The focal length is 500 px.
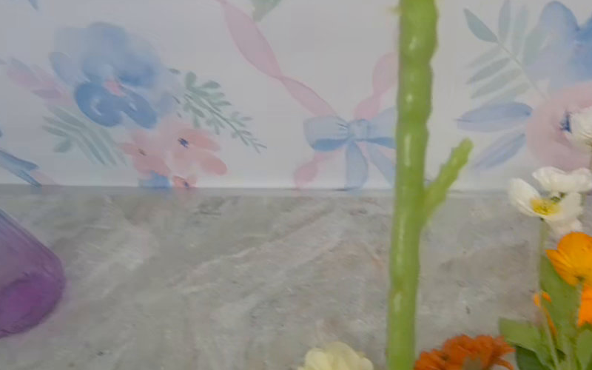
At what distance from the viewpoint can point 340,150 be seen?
64.8 cm

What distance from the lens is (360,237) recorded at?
595mm

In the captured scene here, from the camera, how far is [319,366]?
0.431 metres

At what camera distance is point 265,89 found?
0.621 metres

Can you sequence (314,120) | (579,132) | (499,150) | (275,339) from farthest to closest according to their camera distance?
1. (314,120)
2. (499,150)
3. (275,339)
4. (579,132)

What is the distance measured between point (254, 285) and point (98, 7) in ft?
1.095

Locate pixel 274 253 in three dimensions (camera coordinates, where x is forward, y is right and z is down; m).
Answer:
(0.609, -0.021, 0.078)

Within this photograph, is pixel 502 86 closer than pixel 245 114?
Yes

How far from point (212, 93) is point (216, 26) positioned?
86 millimetres

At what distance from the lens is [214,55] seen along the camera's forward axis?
0.611m

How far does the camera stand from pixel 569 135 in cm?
54.1

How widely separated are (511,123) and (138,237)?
1.582ft

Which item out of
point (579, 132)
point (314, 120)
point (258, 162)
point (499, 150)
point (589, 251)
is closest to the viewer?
point (589, 251)

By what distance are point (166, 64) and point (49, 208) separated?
0.279m

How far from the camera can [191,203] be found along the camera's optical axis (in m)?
0.707

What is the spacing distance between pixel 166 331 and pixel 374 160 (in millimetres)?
305

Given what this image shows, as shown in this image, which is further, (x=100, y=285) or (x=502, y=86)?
(x=100, y=285)

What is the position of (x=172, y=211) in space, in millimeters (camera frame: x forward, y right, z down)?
(706, -155, 35)

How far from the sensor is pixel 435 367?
0.396 meters

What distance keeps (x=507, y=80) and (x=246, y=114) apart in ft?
1.043

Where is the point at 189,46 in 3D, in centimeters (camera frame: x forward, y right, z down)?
(61.3, -11.5, -14.7)

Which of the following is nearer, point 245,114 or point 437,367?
point 437,367

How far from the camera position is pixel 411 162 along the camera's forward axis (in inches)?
3.17
